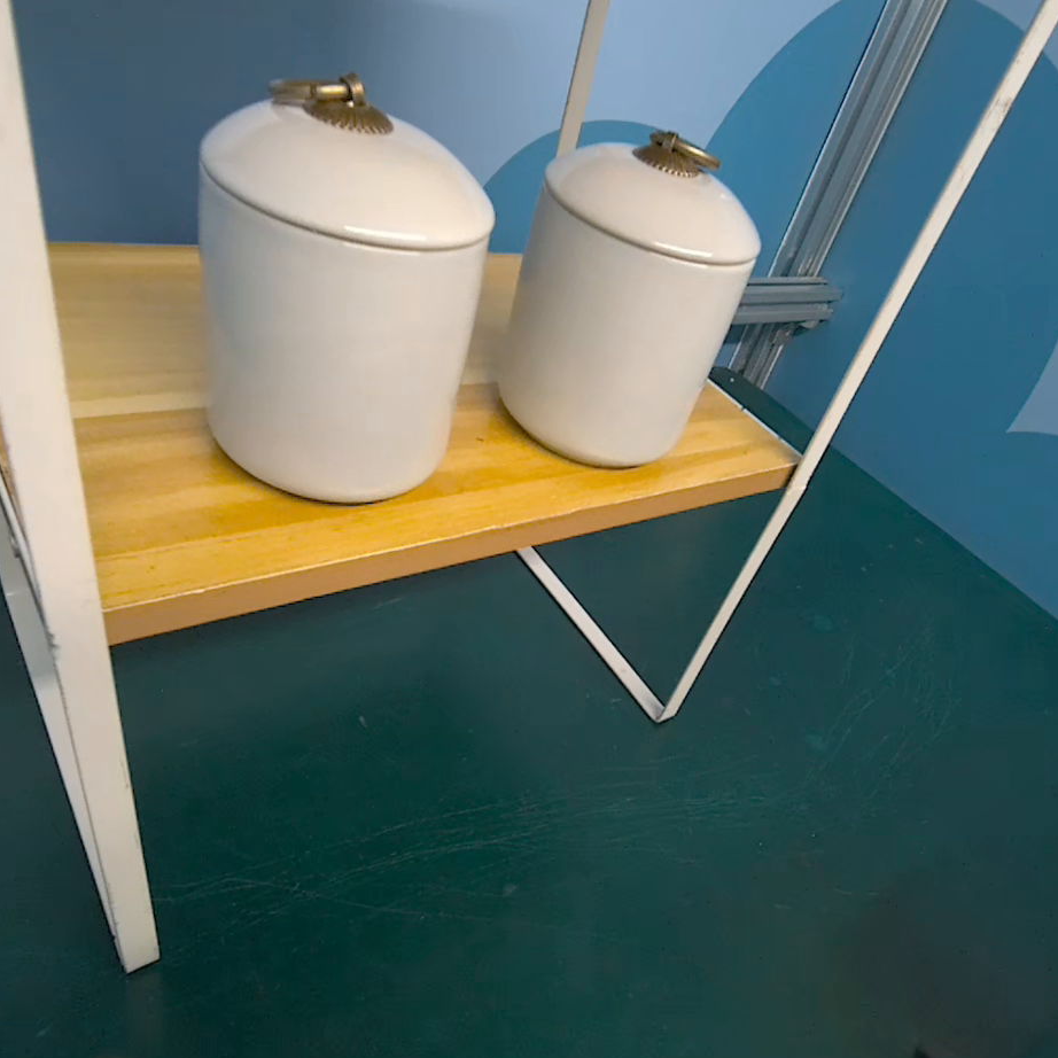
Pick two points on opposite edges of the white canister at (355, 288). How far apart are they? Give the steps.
Physical size ≈ 7.0 cm
Edge pixels: (203, 288), (480, 288)
Size in the image = 480 - 203 = 277 px
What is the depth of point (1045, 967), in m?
0.387
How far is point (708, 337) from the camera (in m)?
0.252
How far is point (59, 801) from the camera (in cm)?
31.1
